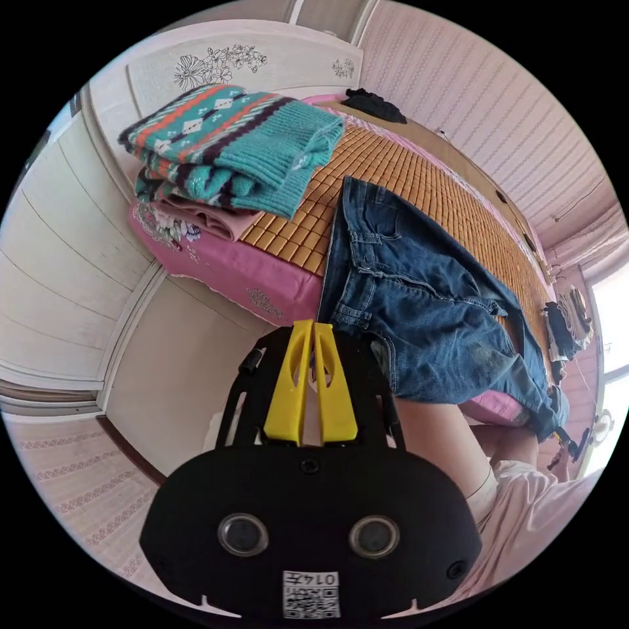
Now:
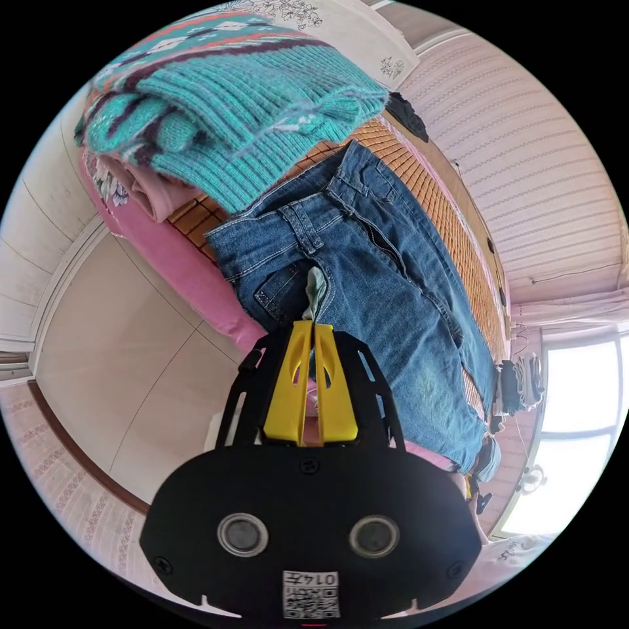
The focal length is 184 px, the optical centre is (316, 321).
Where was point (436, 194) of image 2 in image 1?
[426, 167]
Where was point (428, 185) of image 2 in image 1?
[415, 163]
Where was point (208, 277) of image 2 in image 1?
[274, 266]
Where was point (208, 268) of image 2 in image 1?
[274, 260]
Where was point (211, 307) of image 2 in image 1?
[280, 285]
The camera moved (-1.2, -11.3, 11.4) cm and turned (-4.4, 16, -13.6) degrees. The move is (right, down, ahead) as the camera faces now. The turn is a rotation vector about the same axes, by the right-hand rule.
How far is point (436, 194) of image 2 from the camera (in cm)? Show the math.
Match in image 1: (426, 167)
Lens distortion: too large to triangulate
Estimated depth ≈ 60.4 cm
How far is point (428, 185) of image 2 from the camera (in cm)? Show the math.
Match in image 1: (415, 163)
Lens distortion: too large to triangulate
Estimated depth ≈ 57.4 cm
